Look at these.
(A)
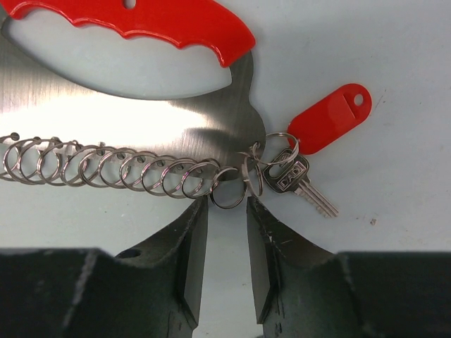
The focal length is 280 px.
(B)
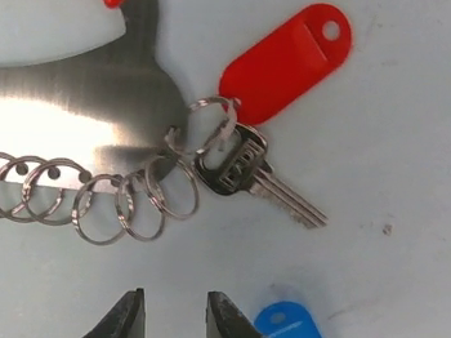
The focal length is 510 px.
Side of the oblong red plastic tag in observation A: right.
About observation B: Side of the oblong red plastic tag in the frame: right.
